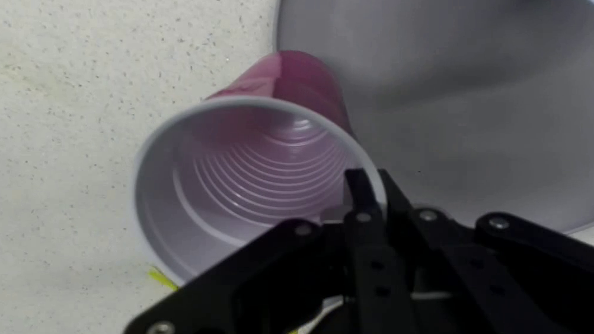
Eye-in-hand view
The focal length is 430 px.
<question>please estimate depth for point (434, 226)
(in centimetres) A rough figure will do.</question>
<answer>12 cm</answer>
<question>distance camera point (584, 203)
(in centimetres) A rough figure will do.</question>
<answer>29 cm</answer>
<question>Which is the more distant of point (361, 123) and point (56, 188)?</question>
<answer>point (56, 188)</answer>
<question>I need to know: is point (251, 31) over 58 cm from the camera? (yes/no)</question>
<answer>no</answer>
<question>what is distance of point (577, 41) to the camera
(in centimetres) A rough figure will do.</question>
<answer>25 cm</answer>
